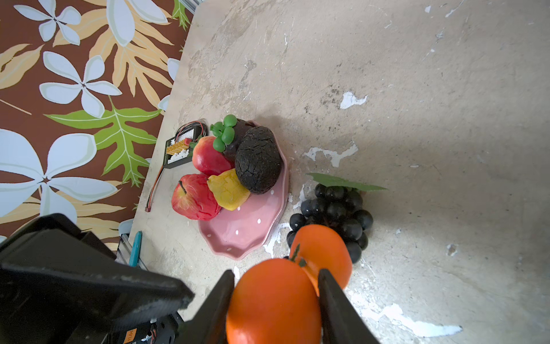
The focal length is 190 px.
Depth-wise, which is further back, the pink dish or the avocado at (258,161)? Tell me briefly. The pink dish is further.
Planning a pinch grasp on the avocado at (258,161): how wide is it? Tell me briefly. Close to 5.7 cm.
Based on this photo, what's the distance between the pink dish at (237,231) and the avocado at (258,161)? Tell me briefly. ~12.2 cm
